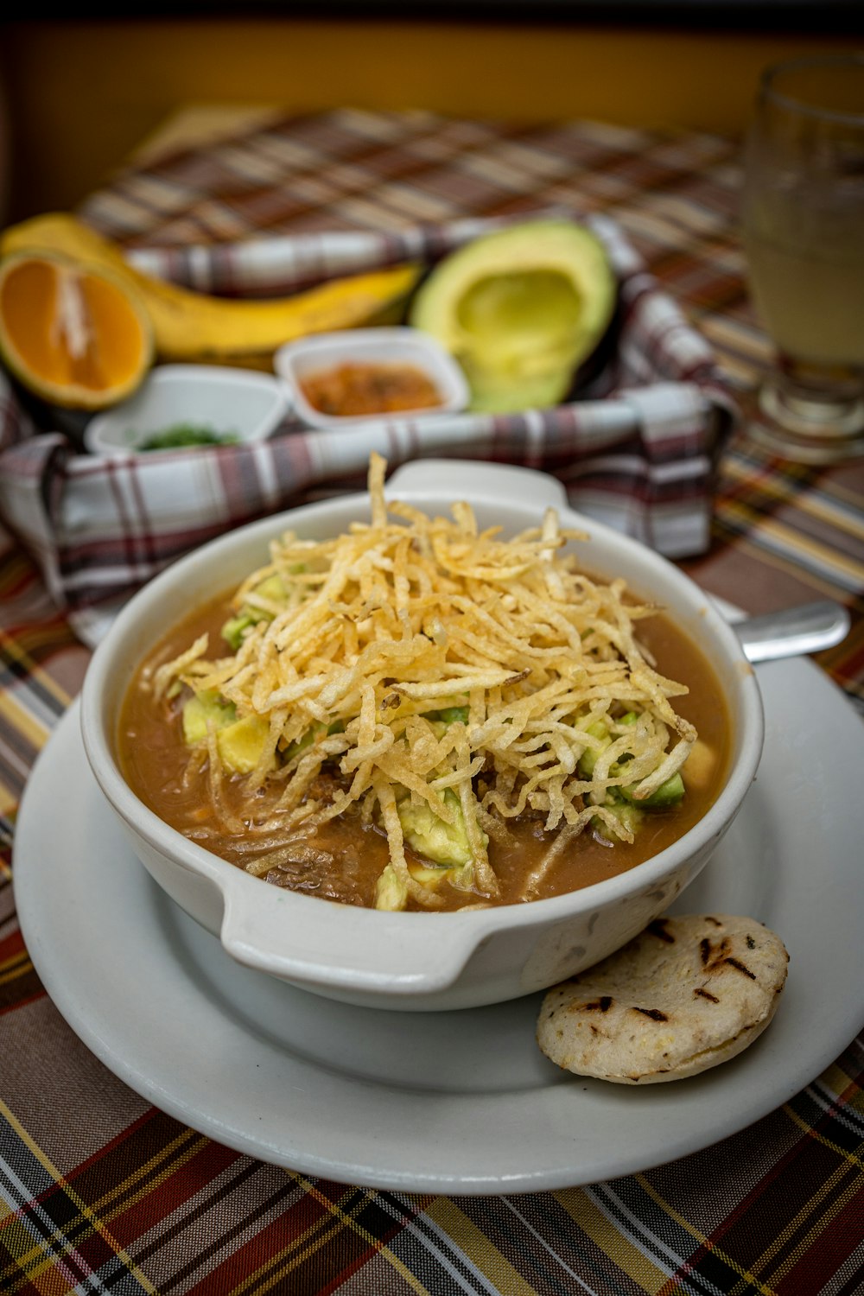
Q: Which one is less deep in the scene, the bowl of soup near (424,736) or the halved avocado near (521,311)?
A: The bowl of soup is nearer.
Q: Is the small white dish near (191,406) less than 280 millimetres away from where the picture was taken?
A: Nope.
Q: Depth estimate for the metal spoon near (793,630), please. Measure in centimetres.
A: About 46.3 centimetres from the camera.
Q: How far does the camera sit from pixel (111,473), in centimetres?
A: Estimated at 52.3 centimetres.
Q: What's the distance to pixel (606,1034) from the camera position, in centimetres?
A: Around 36.7 centimetres.
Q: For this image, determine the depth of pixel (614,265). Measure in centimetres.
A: I'd say 64.1 centimetres.
